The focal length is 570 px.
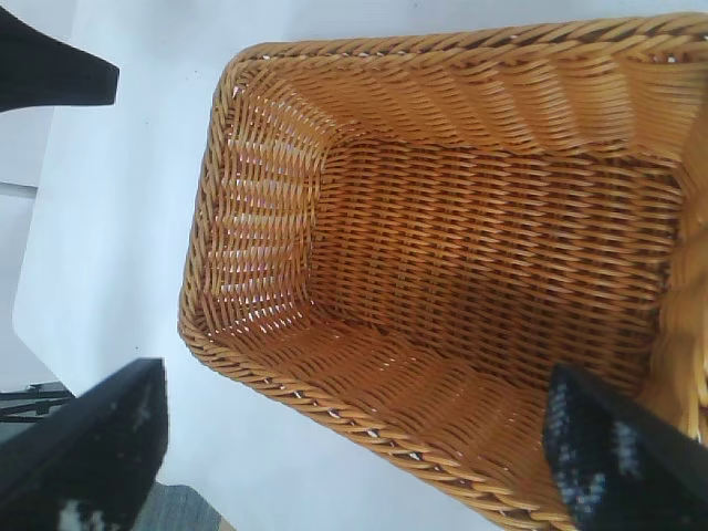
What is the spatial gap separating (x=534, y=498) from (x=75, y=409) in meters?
0.172

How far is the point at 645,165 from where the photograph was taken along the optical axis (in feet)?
0.874

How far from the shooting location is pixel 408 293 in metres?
0.335

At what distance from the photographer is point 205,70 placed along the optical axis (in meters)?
0.480

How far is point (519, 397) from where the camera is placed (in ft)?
0.937

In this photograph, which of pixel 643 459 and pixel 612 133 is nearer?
pixel 643 459

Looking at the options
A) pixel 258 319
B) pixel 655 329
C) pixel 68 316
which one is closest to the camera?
pixel 655 329

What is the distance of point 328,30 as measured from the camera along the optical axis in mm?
398

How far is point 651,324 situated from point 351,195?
0.616 feet

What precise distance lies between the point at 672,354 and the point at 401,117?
0.174 meters

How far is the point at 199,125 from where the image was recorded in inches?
18.78

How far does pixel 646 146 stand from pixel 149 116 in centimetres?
42.2

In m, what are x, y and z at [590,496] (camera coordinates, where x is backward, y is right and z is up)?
(-0.102, 0.041, -0.044)

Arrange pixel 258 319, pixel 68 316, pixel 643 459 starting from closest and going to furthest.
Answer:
1. pixel 643 459
2. pixel 258 319
3. pixel 68 316

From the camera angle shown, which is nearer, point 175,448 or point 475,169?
point 475,169

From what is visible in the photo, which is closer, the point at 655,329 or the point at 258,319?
the point at 655,329

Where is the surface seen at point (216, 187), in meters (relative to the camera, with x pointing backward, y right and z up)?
(-0.338, -0.084, 0.039)

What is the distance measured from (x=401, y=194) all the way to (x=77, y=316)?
387mm

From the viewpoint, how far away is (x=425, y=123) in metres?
0.307

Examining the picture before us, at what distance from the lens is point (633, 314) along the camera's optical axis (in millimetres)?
264

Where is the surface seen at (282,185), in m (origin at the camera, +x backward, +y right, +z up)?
(-0.367, -0.049, 0.043)

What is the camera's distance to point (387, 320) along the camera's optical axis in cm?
34.3

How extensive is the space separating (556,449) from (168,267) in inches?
16.66
